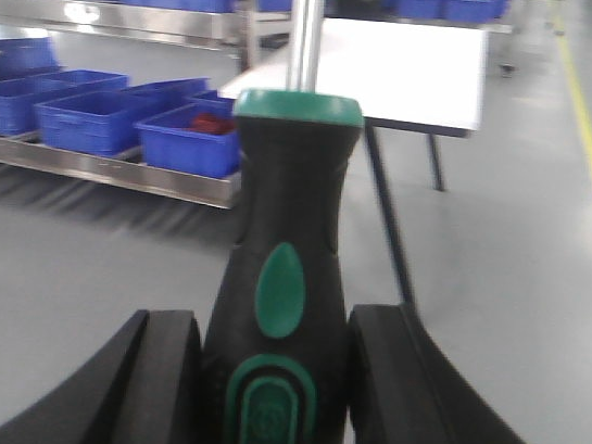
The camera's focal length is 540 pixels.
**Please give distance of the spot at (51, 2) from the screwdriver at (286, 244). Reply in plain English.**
Straight-line distance, the spot at (51, 2) to the screwdriver at (286, 244): 1.86 m.

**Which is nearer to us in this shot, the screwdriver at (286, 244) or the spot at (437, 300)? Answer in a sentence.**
Between the screwdriver at (286, 244) and the spot at (437, 300), the one closer to the camera is the screwdriver at (286, 244).

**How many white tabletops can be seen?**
There is one white tabletop.

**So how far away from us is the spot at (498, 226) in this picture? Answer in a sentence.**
In this image, the depth of the spot at (498, 226) is roughly 2.30 m.

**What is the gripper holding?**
It is holding a screwdriver with a black and green handle.

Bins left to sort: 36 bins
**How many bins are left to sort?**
36 bins

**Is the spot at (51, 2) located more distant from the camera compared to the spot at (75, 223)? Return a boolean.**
False

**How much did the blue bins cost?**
I can't tell from the photo.

